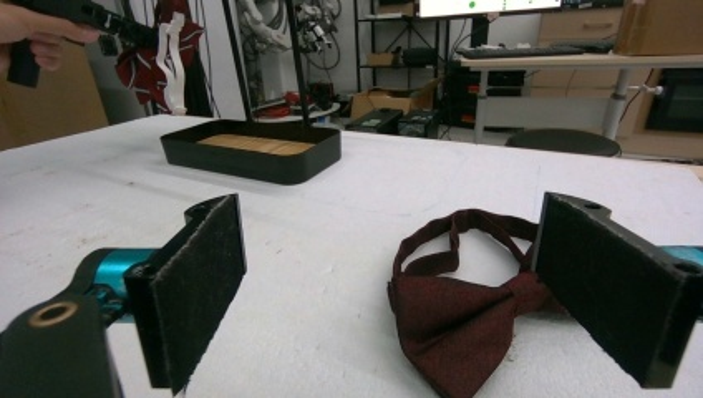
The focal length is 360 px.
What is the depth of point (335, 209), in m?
0.293
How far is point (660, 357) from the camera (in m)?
0.063
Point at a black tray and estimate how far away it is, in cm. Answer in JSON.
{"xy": [289, 169], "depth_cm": 33.7}
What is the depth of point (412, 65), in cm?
290.9
